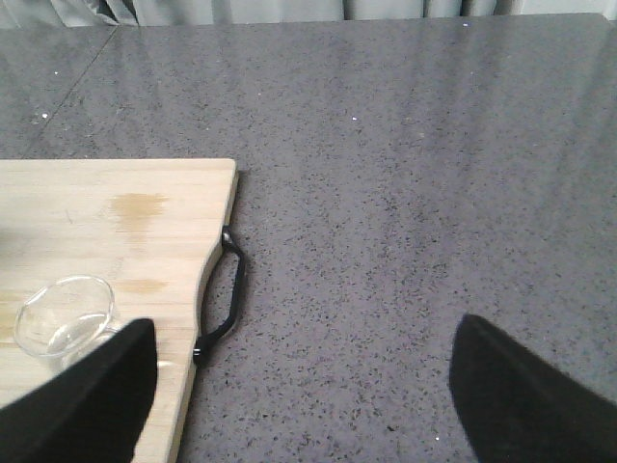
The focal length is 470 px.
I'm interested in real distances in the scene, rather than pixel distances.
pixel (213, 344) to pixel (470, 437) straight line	220 millimeters
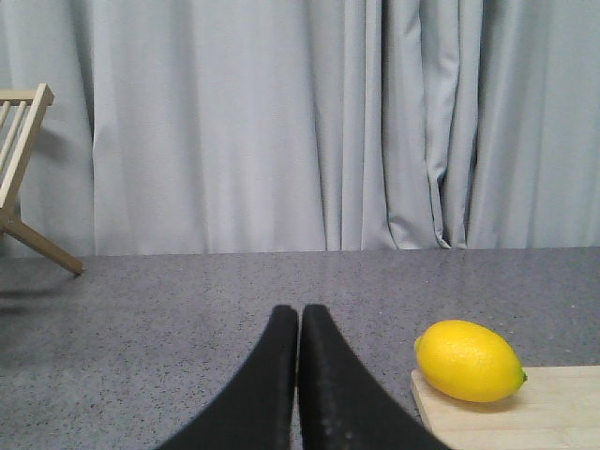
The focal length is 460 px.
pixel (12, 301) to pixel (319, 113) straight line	500 millimeters
